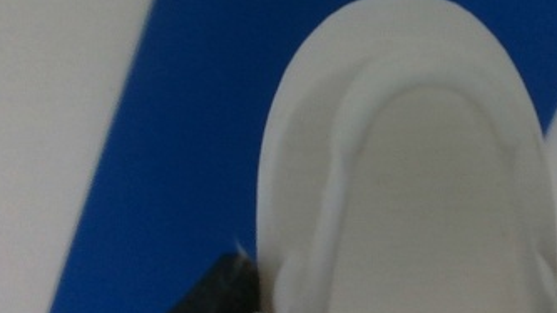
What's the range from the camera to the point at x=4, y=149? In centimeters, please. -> 20.5 cm
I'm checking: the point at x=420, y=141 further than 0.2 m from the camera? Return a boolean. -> False
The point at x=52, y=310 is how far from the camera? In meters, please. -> 0.208 m
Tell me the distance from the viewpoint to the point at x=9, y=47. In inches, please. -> 7.9 in
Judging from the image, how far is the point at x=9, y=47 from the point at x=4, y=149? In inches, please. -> 1.0 in
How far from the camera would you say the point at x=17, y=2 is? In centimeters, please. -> 19.8 cm
